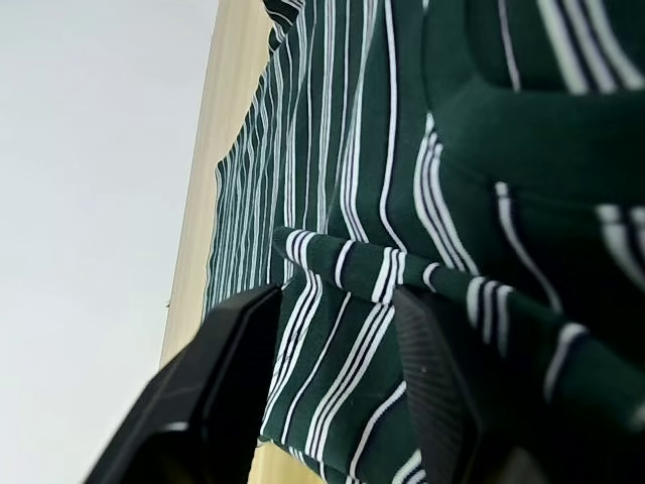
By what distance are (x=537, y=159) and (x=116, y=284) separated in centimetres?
74.1

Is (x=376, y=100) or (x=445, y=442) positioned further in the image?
(x=376, y=100)

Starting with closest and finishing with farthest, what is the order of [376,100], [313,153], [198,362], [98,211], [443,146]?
[198,362]
[443,146]
[376,100]
[313,153]
[98,211]

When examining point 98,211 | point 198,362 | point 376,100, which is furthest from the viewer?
point 98,211

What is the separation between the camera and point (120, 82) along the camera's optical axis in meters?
0.612

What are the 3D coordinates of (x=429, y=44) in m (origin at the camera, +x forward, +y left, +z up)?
(0.098, -0.032, 0.069)

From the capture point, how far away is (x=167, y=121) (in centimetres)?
66.4

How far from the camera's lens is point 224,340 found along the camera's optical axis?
64mm

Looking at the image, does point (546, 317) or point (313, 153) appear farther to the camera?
point (313, 153)

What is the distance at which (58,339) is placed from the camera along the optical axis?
22.88 inches

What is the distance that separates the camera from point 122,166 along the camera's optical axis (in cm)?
62.4

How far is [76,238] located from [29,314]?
0.521 feet

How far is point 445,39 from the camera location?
0.300ft

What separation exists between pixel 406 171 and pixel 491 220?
0.037 meters

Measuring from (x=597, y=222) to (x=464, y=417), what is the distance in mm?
49

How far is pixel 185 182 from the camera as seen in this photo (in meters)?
0.681

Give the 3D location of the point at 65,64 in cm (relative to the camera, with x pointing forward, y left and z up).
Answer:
(57.8, 51.0, 38.1)

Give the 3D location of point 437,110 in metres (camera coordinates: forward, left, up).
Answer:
(0.094, -0.033, 0.047)

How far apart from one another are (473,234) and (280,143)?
18.2 centimetres

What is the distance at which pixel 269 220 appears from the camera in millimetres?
233

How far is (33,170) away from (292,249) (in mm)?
691

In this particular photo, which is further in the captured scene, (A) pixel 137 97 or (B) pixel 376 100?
(A) pixel 137 97

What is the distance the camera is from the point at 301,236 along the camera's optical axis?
5.92 inches
